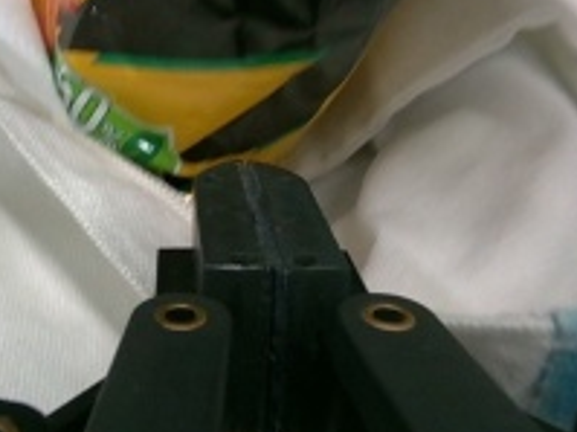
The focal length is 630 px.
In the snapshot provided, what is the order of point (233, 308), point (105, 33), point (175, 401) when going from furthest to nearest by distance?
point (105, 33) → point (233, 308) → point (175, 401)

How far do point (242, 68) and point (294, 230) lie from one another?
0.055 metres

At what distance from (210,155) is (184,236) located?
3.4 cm

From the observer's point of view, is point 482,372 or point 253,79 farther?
point 253,79

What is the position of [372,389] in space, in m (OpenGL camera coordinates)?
(0.008, -0.017, -0.064)

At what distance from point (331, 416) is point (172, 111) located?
0.077 m

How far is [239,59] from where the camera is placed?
0.431 ft

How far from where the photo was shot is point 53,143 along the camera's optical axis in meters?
0.120

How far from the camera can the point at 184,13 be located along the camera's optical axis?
0.127m

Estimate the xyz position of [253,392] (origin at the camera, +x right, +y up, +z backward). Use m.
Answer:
(-0.005, -0.022, -0.082)

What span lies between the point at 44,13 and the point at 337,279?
0.360ft

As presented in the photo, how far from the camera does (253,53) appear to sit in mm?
131

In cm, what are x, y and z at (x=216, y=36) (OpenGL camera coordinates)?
(-1.5, 3.8, -12.9)

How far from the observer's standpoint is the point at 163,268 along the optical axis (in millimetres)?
90

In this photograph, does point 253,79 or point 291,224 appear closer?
point 291,224

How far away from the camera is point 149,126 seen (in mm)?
135

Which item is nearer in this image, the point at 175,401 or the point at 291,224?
the point at 175,401

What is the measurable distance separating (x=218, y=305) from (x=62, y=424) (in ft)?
0.072

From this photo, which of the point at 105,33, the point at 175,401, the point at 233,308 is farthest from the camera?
the point at 105,33

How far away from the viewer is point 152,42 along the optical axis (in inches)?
5.13

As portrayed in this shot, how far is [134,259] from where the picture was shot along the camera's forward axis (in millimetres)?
112

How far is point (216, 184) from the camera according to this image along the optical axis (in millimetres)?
113
